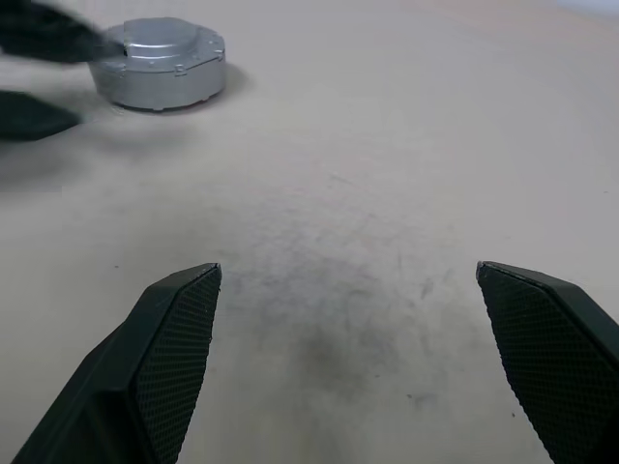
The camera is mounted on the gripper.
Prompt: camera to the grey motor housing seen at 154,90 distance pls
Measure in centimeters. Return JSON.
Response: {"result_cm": 23.0}

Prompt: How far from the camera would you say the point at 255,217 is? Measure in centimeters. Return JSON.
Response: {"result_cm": 18.3}

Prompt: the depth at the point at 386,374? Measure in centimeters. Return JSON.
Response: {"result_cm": 13.6}

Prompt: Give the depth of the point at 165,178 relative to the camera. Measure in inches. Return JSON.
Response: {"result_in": 7.7}

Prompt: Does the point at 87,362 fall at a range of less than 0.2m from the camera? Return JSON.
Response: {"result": true}

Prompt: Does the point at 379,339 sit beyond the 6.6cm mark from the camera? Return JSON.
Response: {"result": true}

